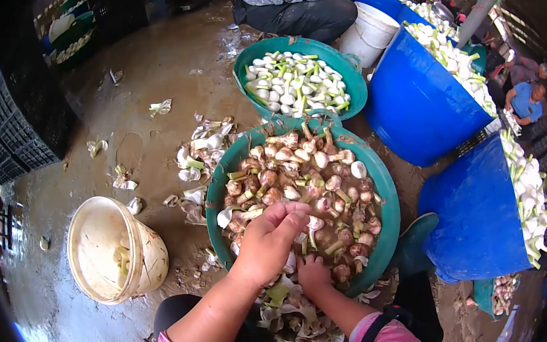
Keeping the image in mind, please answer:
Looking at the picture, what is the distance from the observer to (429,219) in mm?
566

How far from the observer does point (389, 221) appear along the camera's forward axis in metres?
0.535

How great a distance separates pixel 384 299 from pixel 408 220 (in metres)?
0.354

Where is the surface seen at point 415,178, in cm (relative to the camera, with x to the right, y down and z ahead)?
(65.2, 2.8, 78.6)

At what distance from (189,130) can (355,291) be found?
810 mm

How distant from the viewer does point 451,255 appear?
484 millimetres

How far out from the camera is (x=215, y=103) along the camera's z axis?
0.867 m

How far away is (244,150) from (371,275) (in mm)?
501

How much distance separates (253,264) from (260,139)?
460 mm

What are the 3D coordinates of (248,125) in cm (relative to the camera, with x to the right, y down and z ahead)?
(-10.6, -18.8, 83.1)

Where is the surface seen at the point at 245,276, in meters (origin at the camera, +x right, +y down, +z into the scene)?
(-0.030, 0.105, 0.185)

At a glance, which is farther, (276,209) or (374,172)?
(374,172)

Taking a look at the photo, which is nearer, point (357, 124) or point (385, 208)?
point (385, 208)

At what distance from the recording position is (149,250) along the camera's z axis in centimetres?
42.8

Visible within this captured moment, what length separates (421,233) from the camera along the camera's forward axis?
0.558 m

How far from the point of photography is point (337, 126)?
634 mm

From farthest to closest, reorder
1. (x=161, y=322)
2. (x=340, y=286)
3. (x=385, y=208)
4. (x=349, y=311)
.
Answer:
(x=385, y=208) → (x=340, y=286) → (x=349, y=311) → (x=161, y=322)

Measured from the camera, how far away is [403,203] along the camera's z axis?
0.745m

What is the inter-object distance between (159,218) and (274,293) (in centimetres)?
46.5

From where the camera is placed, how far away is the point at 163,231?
0.605 meters

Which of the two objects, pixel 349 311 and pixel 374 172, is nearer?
pixel 349 311

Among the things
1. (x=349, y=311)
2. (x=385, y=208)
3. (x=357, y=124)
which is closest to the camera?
(x=349, y=311)

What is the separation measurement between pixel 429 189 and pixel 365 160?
0.381 metres
